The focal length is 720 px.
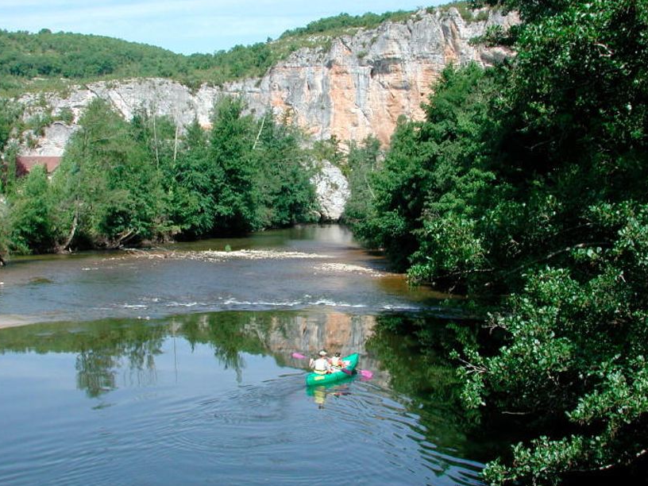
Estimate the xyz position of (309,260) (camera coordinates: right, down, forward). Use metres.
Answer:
(-0.89, 1.03, 43.32)

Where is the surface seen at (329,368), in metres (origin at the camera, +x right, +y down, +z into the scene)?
(0.12, 3.04, 17.35)

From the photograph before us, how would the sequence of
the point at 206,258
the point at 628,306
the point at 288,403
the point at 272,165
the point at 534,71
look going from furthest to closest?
the point at 272,165 > the point at 206,258 > the point at 288,403 > the point at 534,71 > the point at 628,306

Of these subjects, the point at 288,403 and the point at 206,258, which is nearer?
the point at 288,403

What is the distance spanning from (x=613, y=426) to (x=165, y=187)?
50679 mm

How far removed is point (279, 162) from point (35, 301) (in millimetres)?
49320

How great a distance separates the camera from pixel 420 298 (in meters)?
30.1

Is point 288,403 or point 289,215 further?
point 289,215

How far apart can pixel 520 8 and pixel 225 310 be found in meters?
15.1

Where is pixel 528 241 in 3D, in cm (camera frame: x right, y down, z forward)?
(292, -2, 1029)

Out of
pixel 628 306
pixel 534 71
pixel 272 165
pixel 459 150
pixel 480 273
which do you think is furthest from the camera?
pixel 272 165

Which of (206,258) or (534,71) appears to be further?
(206,258)

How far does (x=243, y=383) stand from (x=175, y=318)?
9221mm

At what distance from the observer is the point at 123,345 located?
70.9ft

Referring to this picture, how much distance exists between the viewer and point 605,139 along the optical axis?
1098 cm

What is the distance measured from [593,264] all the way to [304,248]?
42.8 m

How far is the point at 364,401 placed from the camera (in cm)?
1619

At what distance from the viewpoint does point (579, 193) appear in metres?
10.2

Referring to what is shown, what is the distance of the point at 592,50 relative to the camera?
29.6 ft

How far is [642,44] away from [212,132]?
54636 mm

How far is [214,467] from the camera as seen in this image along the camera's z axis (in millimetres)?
12077

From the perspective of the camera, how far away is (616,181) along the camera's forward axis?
33.2ft

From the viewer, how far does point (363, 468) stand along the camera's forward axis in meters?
12.3
